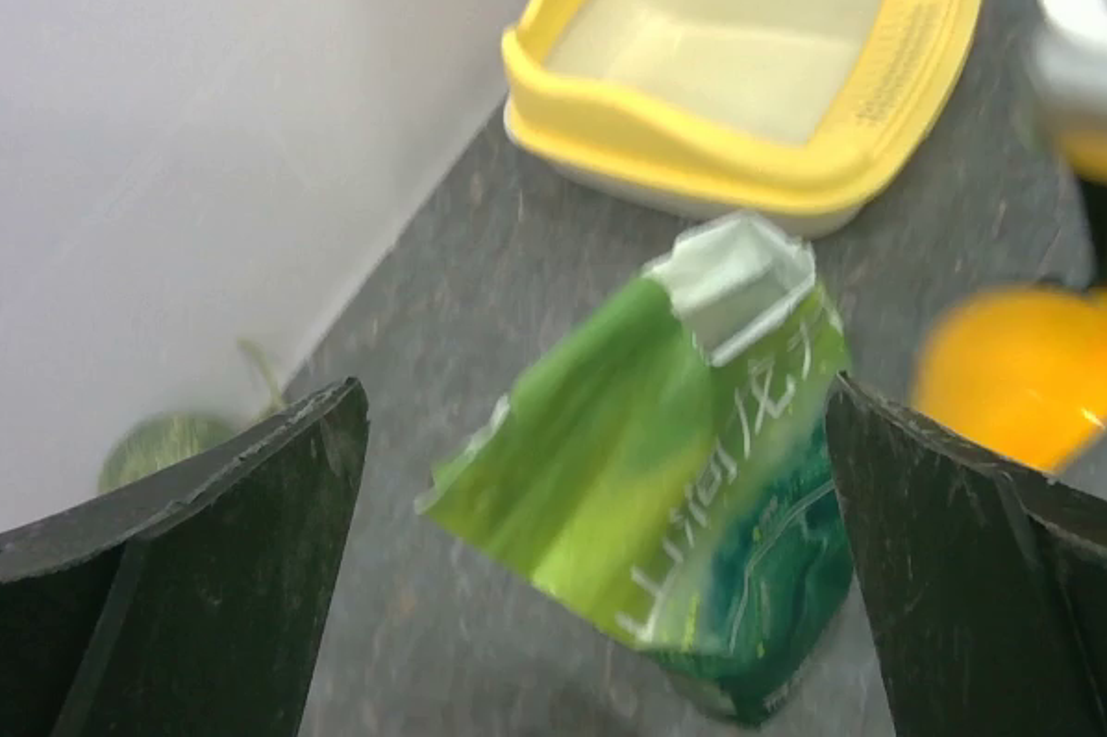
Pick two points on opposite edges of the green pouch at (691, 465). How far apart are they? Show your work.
Real span ≈ 17.9 cm
Opposite edges: (586, 617), (818, 285)
Span in pixels = sqrt((818 - 586)^2 + (617 - 285)^2) = 405 px
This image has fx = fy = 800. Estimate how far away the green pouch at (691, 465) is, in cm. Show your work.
Depth = focal length * real span / span in pixels = 800 * 17.9 / 405 = 35.4 cm
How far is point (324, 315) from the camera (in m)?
0.803
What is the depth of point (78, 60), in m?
0.585
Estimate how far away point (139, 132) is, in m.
0.632
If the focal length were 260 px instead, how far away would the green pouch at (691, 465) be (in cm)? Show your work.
Depth = focal length * real span / span in pixels = 260 * 17.9 / 405 = 11.5 cm
